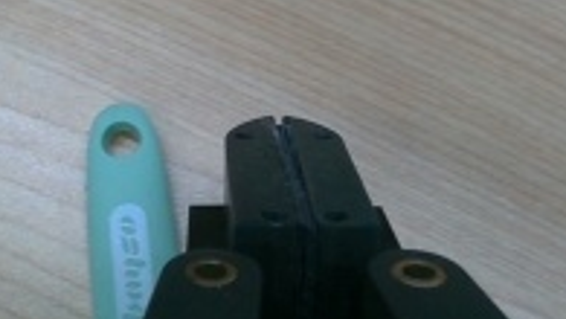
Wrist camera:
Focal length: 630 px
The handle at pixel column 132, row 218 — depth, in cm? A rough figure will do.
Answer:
12
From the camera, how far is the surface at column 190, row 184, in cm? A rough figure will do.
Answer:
13
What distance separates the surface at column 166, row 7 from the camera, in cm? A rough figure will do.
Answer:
14
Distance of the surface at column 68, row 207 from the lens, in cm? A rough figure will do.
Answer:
13
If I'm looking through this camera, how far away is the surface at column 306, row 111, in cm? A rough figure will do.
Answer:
14
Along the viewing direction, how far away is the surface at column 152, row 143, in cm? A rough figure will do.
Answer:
13
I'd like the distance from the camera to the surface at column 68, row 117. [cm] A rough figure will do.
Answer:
13
